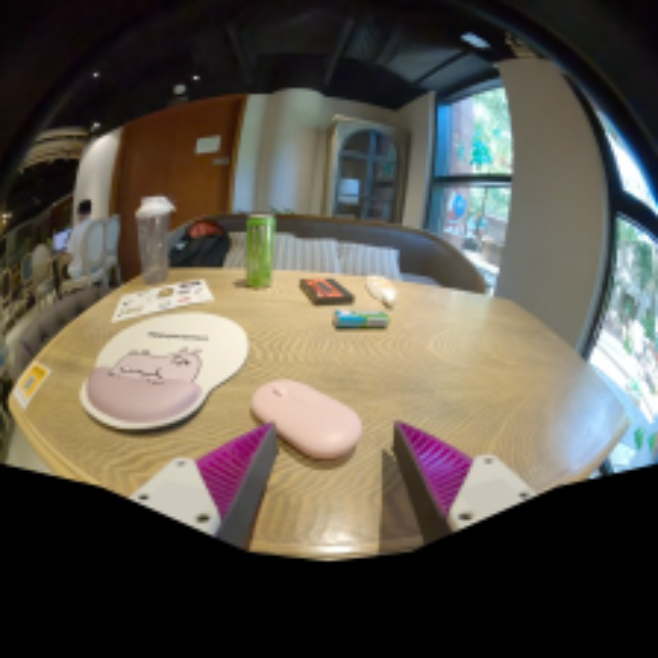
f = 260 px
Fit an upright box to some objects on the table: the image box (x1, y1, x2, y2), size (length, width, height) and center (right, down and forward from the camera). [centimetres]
1. pink computer mouse: [253, 379, 361, 458], [9.5, 5.3, 2.4], [-2.1, 7.7, 20.8] cm

